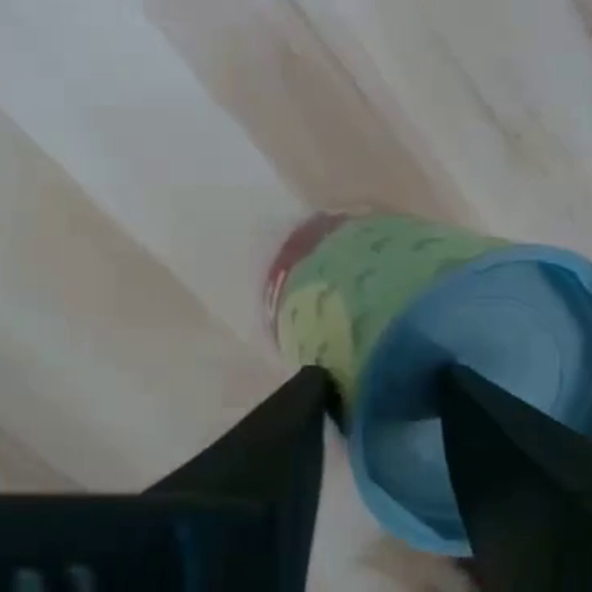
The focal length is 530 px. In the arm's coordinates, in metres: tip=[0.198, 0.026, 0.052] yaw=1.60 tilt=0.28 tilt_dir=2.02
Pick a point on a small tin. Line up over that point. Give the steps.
Small tin: at (459, 354)
Where the gripper would land: (384, 387)
Offset right in the picture ≈ 0.012 m
Offset up in the picture ≈ 0.010 m
Picture right, in the arm's axes = (cos(yaw), sin(yaw)) = (cos(1.60), sin(1.60)) = (-0.029, 1.000)
Picture up, in the arm's axes = (-sin(yaw), cos(yaw)) = (-1.000, -0.029)
Move = offset right × picture right + offset up × picture up = 0.012 × (-0.029, 1.000) + 0.010 × (-1.000, -0.029) = (-0.010, 0.012) m
New position = tip + move = (0.198, 0.026) + (-0.010, 0.012) = (0.188, 0.038) m
Length of the move = √((-0.010)² + 0.012²) = 0.016 m
Lined up before the move (within 0.02 m)? 0.016 < 0.02, so yes
